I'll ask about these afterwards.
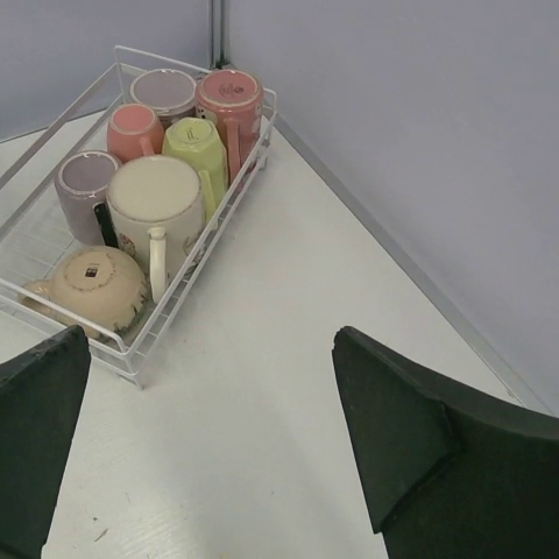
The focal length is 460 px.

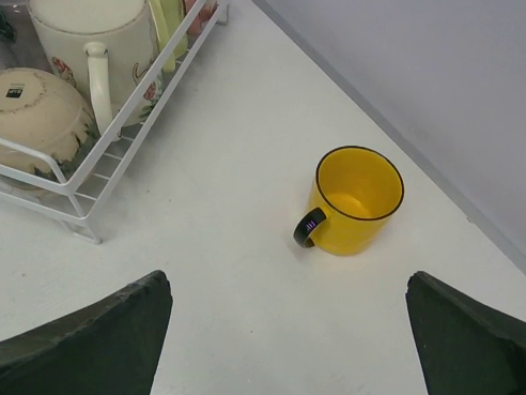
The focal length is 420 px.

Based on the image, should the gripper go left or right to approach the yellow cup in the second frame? Right.
